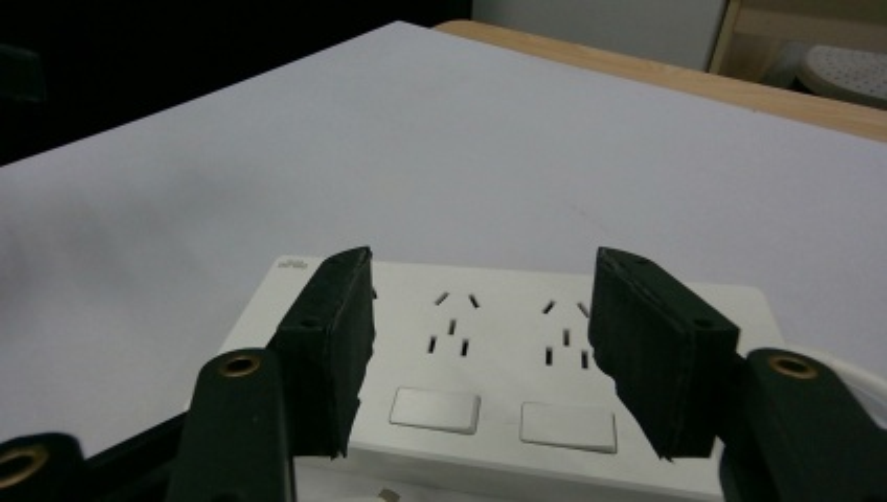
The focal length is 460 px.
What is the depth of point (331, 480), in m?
0.162
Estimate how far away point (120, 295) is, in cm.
24.5
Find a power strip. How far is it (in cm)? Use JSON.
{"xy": [494, 417], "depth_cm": 15.0}
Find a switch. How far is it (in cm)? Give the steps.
Pixel: (436, 411)
Endpoints: (394, 403), (477, 415)
Span in the image = √((477 - 394)² + (415 - 403)²) = 84 px
True span ≈ 2.9 cm
Depth = focal length · true span / span in the image = 460 · 2.9 / 84 = 15.9 cm
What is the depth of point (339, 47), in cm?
51.1
